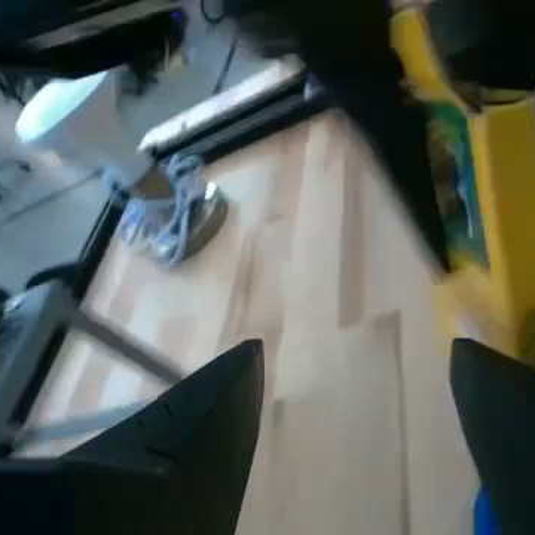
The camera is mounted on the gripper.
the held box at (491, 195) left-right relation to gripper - right
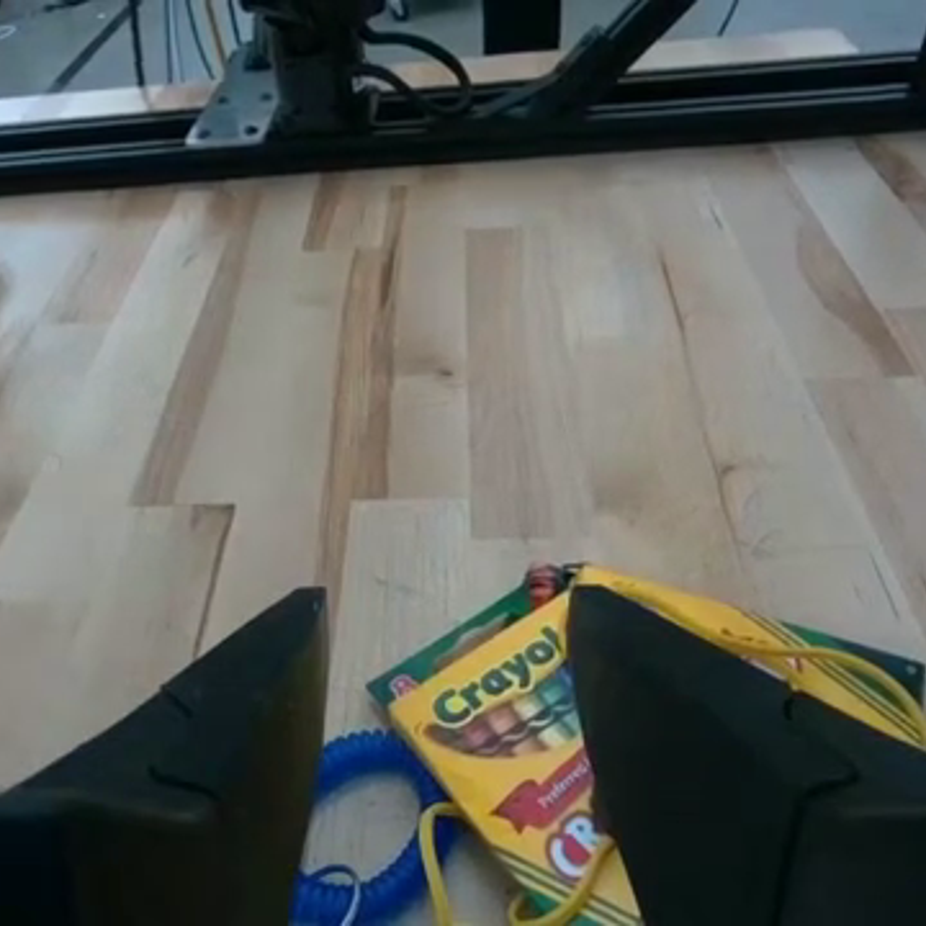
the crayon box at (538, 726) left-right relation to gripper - right
